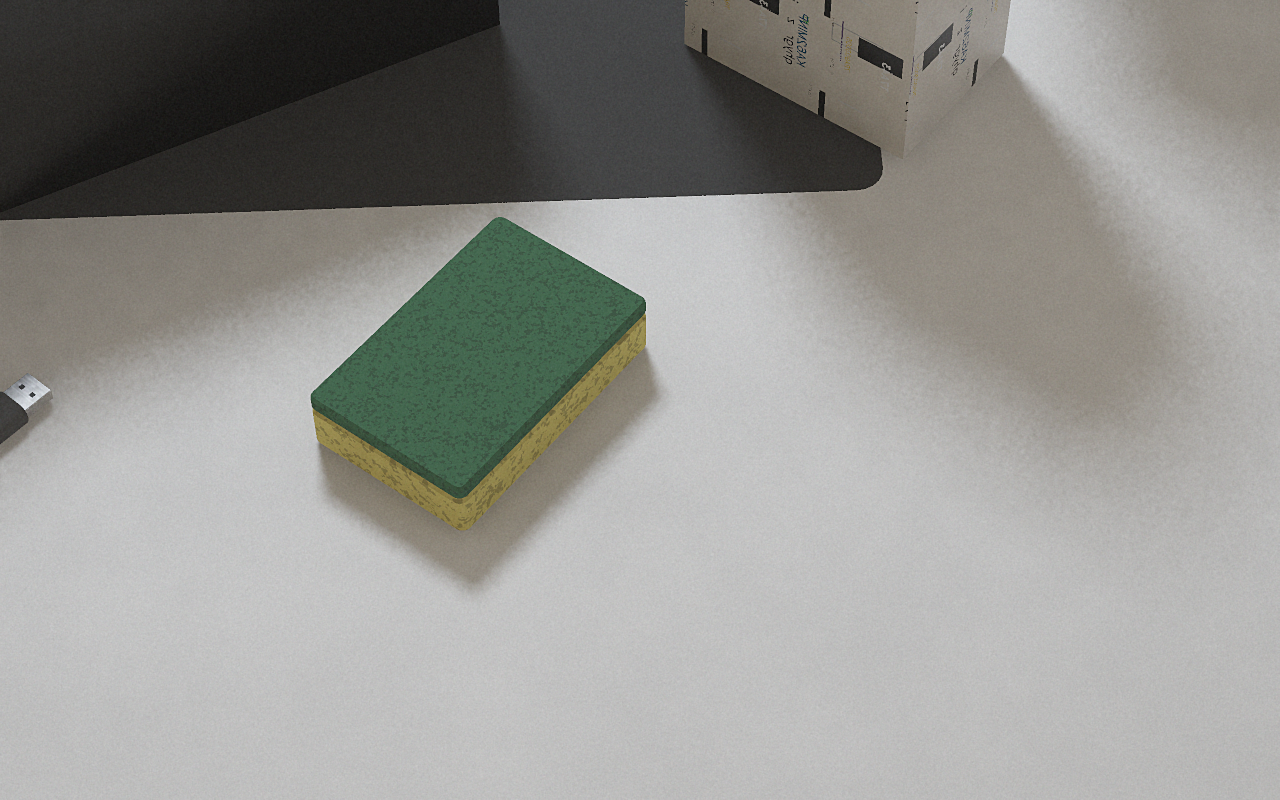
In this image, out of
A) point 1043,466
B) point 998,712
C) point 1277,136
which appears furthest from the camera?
point 1277,136

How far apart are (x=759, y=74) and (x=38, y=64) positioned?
265 mm

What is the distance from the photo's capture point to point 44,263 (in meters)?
1.008

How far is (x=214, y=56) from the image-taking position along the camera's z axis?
101.9 cm

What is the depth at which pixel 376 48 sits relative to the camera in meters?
1.057

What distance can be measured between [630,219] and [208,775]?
0.265 m

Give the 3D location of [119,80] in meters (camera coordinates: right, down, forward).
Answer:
(-0.185, -0.114, 1.005)

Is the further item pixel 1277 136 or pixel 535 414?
pixel 1277 136

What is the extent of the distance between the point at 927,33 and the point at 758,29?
0.073 m

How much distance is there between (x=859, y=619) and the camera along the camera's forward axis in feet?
2.993

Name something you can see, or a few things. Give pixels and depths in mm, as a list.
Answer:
- plug (21, 404): 960 mm

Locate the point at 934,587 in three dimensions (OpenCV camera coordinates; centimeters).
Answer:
(9.6, 6.1, 92.0)

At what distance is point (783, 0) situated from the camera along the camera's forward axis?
101.8 cm

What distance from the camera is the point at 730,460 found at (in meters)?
0.952

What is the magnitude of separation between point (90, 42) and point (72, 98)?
0.025 m

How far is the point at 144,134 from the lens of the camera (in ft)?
3.379

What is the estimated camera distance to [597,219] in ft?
3.344

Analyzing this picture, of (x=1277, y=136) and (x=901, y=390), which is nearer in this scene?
(x=901, y=390)
